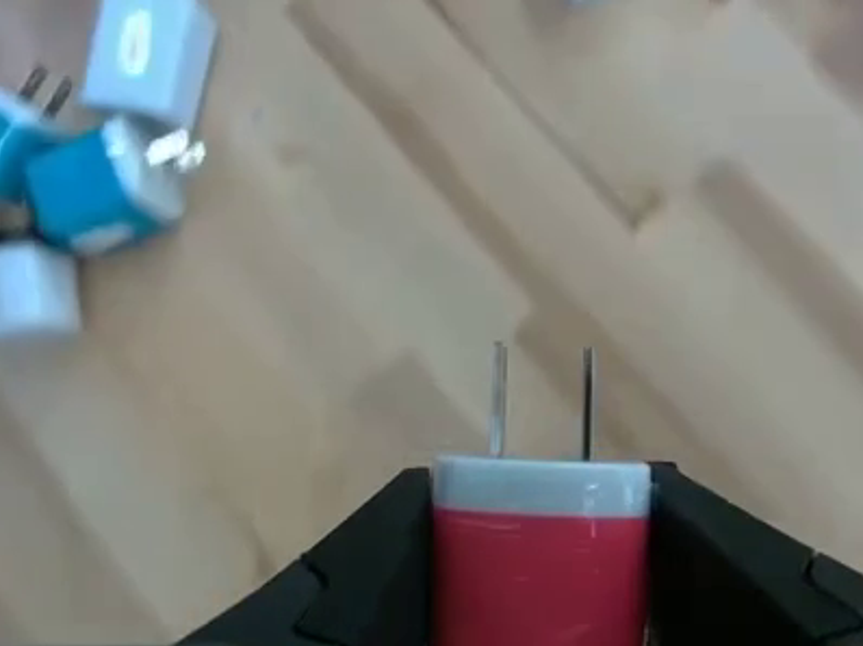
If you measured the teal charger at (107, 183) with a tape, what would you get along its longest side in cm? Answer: approx. 6.6 centimetres
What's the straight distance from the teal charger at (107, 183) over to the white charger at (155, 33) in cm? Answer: approx. 5.8 centimetres
